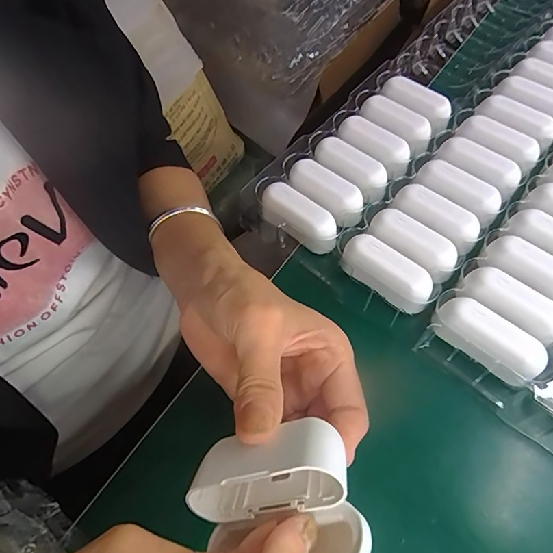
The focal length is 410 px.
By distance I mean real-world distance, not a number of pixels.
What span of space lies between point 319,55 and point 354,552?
0.906m

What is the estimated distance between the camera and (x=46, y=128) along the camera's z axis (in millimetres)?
218

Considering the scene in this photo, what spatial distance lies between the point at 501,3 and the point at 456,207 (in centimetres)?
29.9

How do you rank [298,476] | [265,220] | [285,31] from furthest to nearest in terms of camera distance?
1. [285,31]
2. [265,220]
3. [298,476]

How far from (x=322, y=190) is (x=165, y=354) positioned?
20.1 centimetres

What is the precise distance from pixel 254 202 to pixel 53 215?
0.134m

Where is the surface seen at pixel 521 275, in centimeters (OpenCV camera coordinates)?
(15.5, -0.1, 25.9)

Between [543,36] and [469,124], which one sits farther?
[543,36]

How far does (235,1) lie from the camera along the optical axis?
0.796 meters

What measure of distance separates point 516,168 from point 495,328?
0.444 feet

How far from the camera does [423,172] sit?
1.002 ft

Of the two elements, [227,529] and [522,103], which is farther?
[522,103]

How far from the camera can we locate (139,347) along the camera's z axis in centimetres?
35.1

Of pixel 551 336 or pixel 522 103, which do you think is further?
pixel 522 103

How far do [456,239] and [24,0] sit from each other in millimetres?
269

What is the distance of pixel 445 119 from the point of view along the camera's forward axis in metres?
0.337

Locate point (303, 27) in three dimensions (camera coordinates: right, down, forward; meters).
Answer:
(0.052, -0.482, 0.797)

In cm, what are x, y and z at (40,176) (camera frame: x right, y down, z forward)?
(-13.1, -5.5, 22.8)

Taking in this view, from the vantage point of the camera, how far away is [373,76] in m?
0.357

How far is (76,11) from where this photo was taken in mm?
195

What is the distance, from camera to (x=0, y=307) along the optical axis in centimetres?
23.3

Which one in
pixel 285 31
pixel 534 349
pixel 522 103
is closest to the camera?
pixel 534 349

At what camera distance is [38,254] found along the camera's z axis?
0.798 feet
